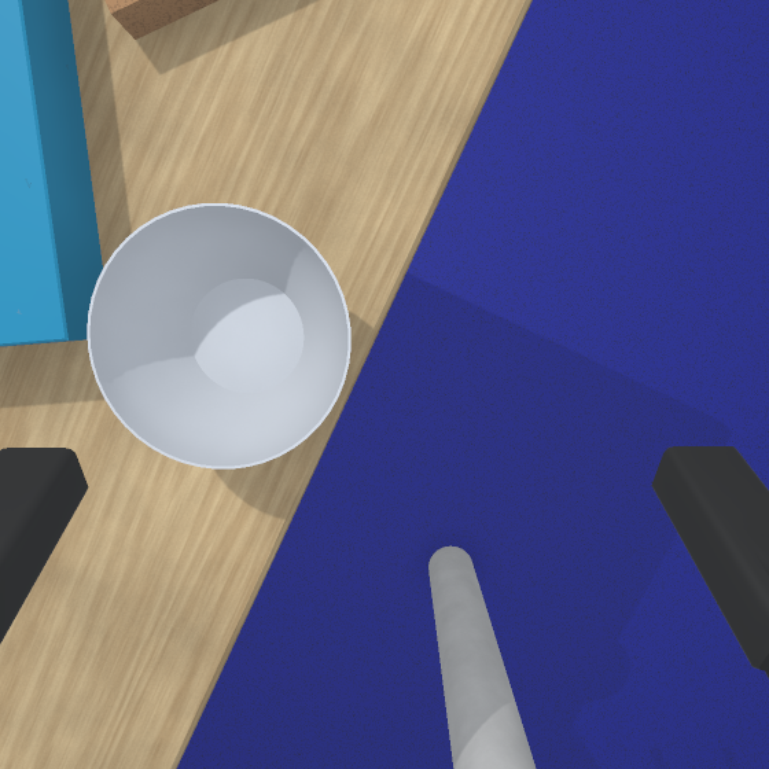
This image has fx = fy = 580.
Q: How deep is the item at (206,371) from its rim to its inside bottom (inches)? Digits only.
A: 1.5
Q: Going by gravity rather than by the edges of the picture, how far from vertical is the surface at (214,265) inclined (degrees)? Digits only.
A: 37
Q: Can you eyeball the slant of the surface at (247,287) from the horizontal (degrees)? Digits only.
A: 0
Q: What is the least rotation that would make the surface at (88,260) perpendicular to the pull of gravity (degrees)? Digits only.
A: 90
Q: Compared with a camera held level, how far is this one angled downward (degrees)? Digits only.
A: 84
